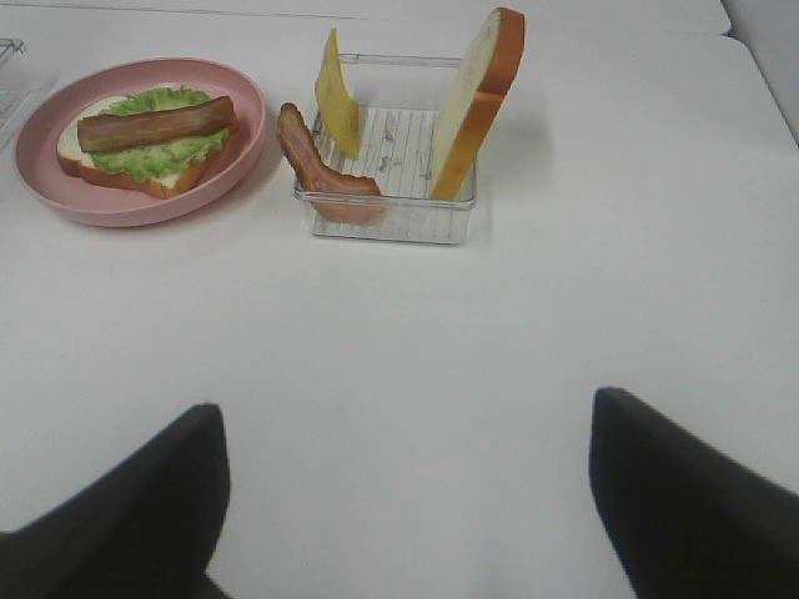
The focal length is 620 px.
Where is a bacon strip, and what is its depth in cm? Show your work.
Location: (104, 131)
Edge pixels: (79, 136), (233, 113)
Size in pixels = sqrt((233 - 79)^2 + (136 - 113)^2) = 156 px
True size: about 12.4 cm
Distance = focal length * true size / size in pixels = 620 * 12.4 / 156 = 49.3 cm
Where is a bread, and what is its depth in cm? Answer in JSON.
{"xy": [490, 65], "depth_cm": 41.7}
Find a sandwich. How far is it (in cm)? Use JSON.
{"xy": [151, 142], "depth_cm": 51.7}
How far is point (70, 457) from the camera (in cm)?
37.0
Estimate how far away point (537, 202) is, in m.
0.51
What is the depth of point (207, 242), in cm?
48.1
